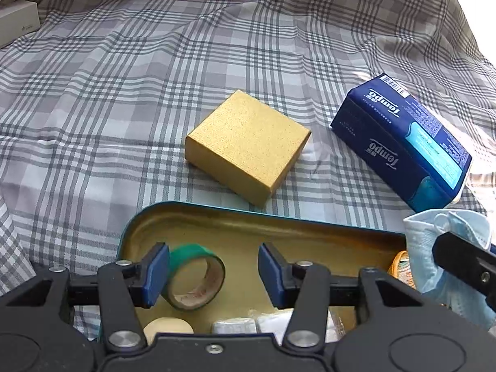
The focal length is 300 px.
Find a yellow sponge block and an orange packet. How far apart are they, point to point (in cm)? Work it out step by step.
Yellow sponge block: at (247, 146), depth ≈ 25.7 cm
Orange packet: at (402, 264), depth ≈ 21.1 cm
Gap in the image plane ≈ 16.2 cm
Depth gap = 25.7 − 21.1 = 4.6 cm
Distance = √(gap in the image plane² + depth gap²) = √(16.2² + 4.6²) = 16.8 cm
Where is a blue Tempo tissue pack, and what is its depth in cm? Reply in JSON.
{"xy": [404, 142], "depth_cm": 25.7}
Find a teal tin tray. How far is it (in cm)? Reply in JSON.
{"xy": [253, 227], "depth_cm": 25.2}
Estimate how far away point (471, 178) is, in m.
0.317
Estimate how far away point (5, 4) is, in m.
0.393
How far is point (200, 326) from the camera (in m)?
0.211
